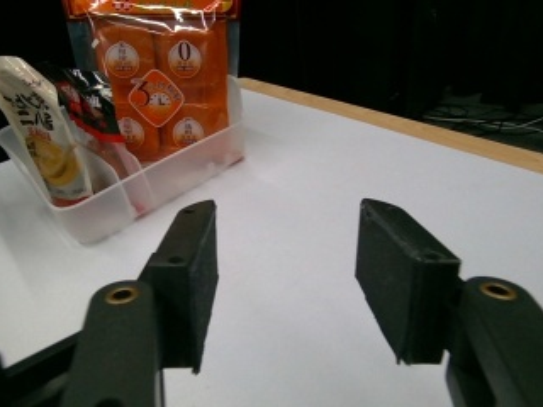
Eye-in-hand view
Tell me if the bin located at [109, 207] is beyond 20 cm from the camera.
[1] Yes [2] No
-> [1] Yes
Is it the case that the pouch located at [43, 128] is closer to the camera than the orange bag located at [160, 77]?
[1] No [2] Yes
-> [2] Yes
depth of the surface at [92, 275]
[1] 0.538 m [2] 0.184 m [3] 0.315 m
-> [3] 0.315 m
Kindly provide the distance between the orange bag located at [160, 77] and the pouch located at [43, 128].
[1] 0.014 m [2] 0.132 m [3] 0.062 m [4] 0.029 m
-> [2] 0.132 m
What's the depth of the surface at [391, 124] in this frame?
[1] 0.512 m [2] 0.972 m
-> [1] 0.512 m
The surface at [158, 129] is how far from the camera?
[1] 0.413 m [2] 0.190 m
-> [1] 0.413 m
